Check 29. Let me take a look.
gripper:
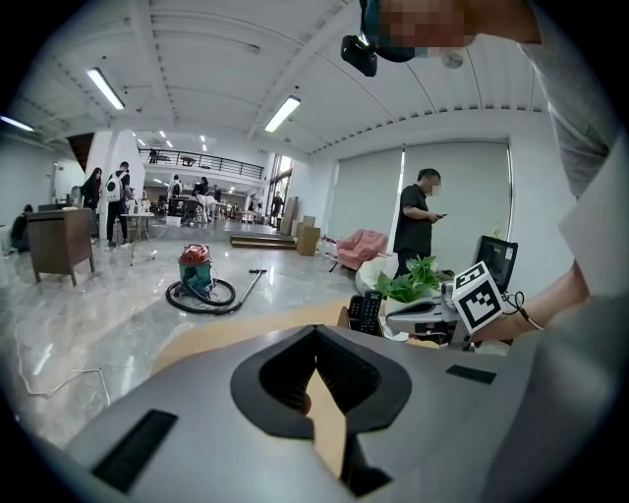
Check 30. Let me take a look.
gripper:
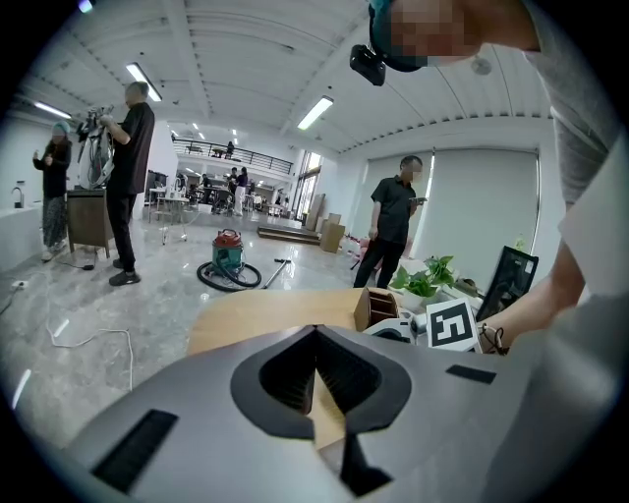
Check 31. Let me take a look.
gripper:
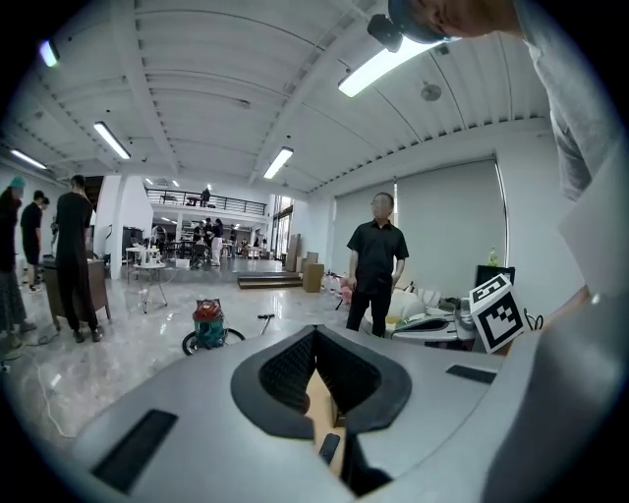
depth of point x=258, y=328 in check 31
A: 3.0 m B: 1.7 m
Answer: B: 1.7 m
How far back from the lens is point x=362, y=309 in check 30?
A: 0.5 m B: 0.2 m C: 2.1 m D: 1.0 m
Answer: A: 0.5 m
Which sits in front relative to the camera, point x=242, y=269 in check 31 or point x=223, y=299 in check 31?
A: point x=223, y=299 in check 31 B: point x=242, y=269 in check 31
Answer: A: point x=223, y=299 in check 31
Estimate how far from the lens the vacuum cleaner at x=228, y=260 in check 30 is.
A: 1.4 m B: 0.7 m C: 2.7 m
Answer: A: 1.4 m
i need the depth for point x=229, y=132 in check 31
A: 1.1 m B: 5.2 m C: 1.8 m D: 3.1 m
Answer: C: 1.8 m
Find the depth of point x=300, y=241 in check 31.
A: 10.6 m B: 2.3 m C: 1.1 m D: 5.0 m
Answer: D: 5.0 m
